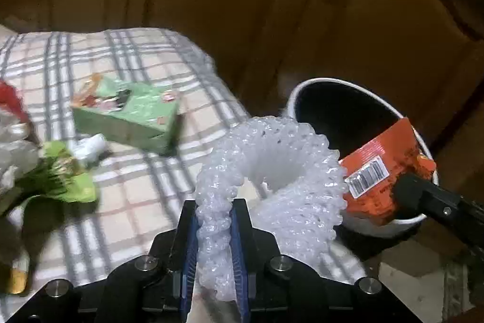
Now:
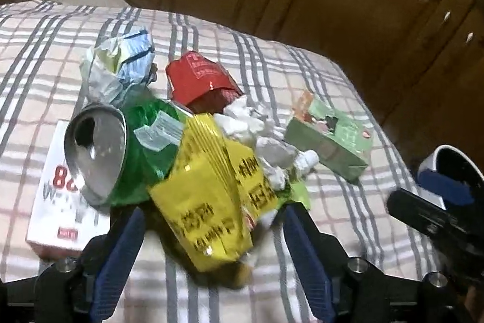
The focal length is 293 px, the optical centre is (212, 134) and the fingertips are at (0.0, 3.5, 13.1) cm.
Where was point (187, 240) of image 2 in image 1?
out of view
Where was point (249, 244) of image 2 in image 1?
out of view
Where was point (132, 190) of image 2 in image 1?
out of view
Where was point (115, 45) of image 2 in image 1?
out of view
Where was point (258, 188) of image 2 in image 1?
out of view
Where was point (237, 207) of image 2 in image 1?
out of view
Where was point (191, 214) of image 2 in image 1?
out of view
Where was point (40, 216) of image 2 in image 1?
out of view
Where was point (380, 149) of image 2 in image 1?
[208, 107]
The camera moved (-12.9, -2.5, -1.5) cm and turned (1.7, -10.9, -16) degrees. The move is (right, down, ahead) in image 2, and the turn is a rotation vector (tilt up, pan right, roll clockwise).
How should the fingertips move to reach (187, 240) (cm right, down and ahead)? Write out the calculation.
In image 1: out of view, so can't triangulate
Depth by eye ≈ 12.8 cm
Right of the camera ≈ -1.1 cm
Down from the camera ≈ 4.9 cm
From the fingertips = (right, down, depth) - fingertips = (-1.1, 4.9, 12.8) - (0.0, 3.5, 13.1) = (-1.1, 1.4, -0.3) cm
Is that point where the fingertips would close? maybe
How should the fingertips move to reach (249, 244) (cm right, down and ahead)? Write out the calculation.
In image 1: out of view, so can't triangulate
Depth by eye ≈ 12.5 cm
Right of the camera ≈ 1.7 cm
Down from the camera ≈ 5.0 cm
From the fingertips = (right, down, depth) - fingertips = (1.7, 5.0, 12.5) - (0.0, 3.5, 13.1) = (1.7, 1.5, -0.6) cm
Is that point where the fingertips would close? maybe
